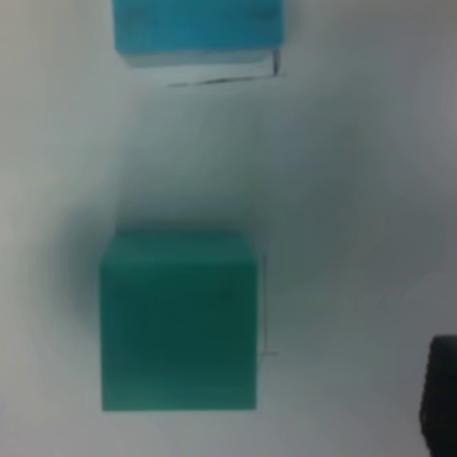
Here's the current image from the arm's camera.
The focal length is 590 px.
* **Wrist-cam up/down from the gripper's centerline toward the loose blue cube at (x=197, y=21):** Up
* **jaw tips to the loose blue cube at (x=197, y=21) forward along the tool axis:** 2 inches
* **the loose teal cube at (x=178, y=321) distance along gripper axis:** 1 inch
